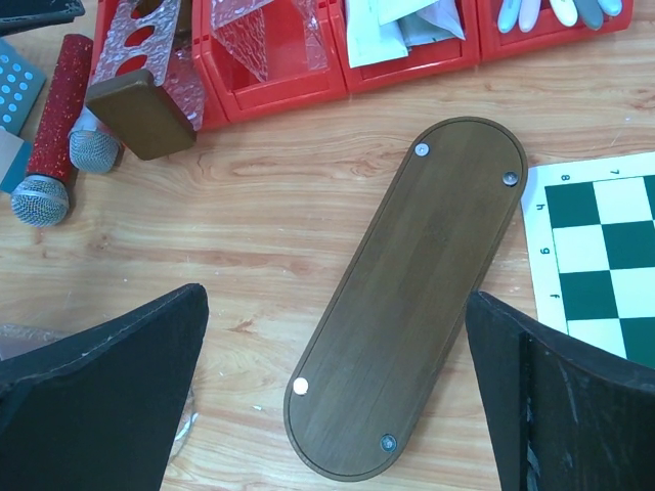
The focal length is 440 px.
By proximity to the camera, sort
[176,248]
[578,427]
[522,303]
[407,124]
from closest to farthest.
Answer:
[578,427], [522,303], [407,124], [176,248]

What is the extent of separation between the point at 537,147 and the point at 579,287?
0.12 metres

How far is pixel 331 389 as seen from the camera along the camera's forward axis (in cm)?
33.8

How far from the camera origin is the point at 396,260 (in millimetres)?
349

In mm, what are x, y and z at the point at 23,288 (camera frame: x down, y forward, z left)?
(47, 492, 330)

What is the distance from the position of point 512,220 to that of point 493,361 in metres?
0.27

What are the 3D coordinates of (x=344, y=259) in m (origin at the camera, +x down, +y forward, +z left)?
(0.012, 0.391, -0.016)

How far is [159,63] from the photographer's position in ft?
1.24

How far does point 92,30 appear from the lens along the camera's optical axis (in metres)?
0.58

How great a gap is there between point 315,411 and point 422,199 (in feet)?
0.61

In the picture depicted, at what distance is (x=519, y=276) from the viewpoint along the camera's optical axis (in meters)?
0.34

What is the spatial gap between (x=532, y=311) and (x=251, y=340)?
0.24 metres

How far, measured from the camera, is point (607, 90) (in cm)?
36.1

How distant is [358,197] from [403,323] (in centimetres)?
12.8

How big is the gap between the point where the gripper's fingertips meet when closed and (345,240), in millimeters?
247

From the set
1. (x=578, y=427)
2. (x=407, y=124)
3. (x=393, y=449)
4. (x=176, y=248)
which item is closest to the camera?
(x=578, y=427)

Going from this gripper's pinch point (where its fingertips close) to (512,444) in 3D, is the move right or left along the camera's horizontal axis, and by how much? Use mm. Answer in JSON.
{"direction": "right", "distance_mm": 42}

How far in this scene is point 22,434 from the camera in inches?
2.73

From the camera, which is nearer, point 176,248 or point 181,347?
point 181,347

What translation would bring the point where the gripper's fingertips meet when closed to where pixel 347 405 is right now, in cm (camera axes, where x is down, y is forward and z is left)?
(10.3, 18.1, -1.3)

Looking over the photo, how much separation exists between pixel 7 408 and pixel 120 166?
18.99 inches

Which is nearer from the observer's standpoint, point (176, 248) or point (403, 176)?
point (403, 176)

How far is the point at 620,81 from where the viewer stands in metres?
0.36

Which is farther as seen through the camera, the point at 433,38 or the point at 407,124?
the point at 407,124

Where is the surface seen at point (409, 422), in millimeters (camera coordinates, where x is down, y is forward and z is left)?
(128, 314, -60)

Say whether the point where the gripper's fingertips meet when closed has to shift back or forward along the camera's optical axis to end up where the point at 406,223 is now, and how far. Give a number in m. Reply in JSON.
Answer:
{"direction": "forward", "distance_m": 0.206}

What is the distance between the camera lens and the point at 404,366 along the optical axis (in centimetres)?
32.6
